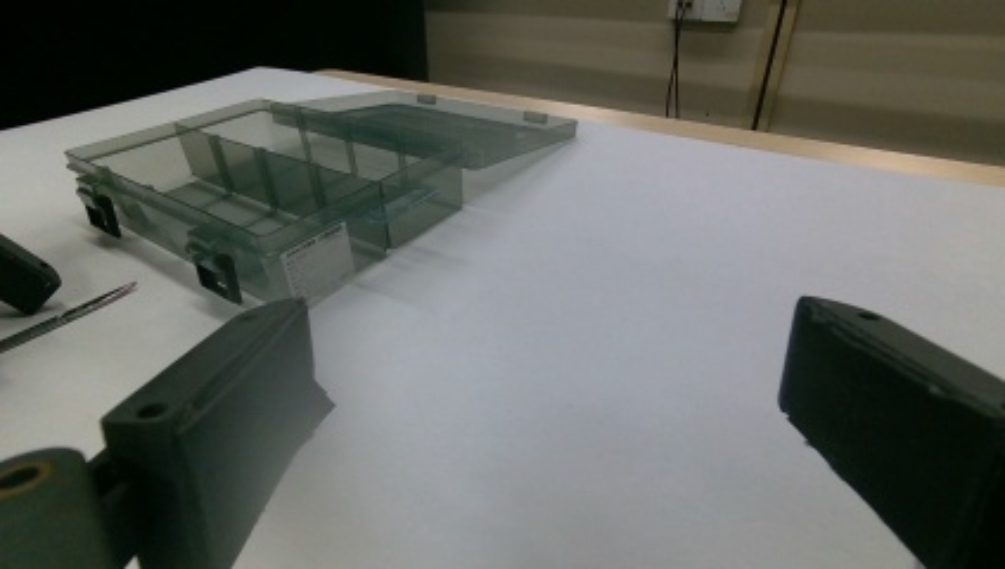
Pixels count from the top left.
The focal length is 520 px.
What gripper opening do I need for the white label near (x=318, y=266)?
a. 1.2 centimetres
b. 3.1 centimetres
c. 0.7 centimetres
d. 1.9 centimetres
b
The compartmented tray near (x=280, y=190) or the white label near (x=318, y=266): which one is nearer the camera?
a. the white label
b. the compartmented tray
a
